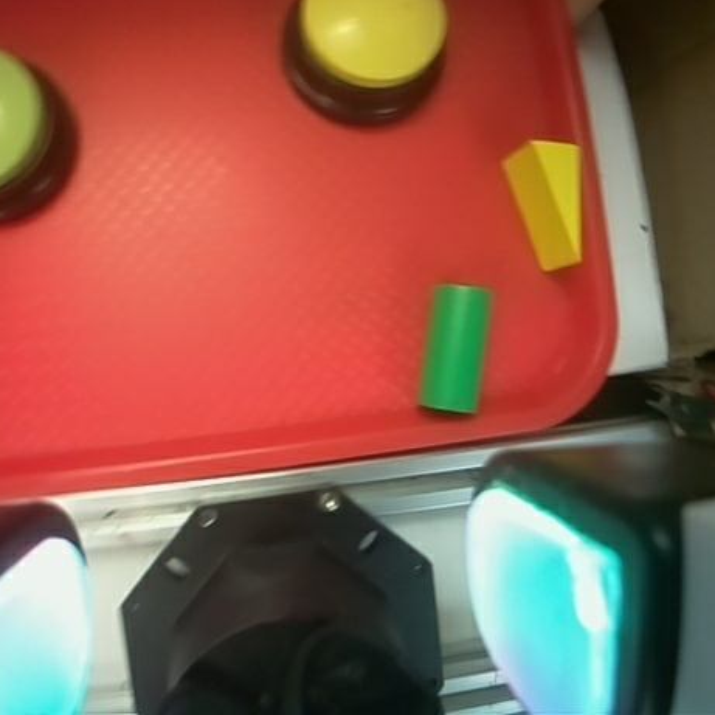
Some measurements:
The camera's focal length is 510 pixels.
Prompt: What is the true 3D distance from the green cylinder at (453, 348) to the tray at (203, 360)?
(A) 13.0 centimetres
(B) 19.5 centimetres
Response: A

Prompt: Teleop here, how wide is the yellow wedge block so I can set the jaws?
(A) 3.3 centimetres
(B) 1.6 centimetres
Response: A

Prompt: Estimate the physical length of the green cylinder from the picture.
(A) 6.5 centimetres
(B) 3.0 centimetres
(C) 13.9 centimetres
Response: A

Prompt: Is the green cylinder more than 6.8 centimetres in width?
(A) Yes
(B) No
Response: B

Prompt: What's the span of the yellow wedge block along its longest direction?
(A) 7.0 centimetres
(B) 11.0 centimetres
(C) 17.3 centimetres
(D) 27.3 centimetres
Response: A

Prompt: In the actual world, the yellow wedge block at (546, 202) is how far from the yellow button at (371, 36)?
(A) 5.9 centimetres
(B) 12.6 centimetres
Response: B

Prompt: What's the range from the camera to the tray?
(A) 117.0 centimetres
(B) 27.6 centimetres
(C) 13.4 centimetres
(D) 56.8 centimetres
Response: B

